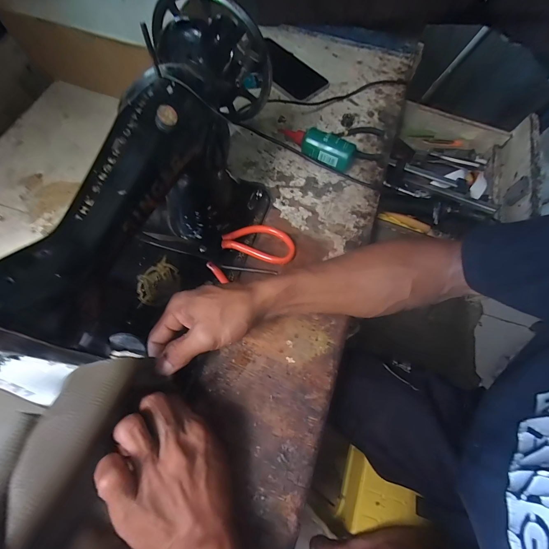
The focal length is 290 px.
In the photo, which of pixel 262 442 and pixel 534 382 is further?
pixel 262 442

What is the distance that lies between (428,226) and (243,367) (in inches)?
16.85

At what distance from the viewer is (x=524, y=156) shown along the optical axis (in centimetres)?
55.6

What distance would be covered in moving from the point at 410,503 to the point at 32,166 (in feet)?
2.631

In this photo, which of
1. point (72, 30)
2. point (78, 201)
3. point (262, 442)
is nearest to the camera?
point (78, 201)

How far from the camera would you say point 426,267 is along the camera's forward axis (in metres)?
0.325

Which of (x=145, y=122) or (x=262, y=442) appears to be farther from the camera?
(x=262, y=442)

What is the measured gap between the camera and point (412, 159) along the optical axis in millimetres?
571

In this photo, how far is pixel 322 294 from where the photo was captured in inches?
12.35

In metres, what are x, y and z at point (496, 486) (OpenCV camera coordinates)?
(0.174, 0.166, 0.228)

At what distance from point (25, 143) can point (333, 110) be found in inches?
19.40

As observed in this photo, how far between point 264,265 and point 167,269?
0.417 feet

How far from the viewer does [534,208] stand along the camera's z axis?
1.582ft

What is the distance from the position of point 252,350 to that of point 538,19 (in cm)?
93.3

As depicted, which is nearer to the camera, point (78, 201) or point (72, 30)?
point (78, 201)

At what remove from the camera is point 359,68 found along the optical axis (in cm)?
54.7

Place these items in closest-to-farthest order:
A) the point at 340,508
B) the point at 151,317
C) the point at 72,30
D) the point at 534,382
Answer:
the point at 534,382
the point at 151,317
the point at 72,30
the point at 340,508

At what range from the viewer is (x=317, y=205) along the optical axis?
426 mm

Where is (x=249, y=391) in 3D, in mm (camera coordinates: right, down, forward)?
(-28, 131, 327)

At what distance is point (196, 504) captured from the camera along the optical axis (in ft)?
0.748

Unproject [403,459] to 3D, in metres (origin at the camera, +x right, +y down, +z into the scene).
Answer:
(0.198, 0.283, 0.446)

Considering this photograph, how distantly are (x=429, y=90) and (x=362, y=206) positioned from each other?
125.2 centimetres

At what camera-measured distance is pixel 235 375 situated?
0.333 m
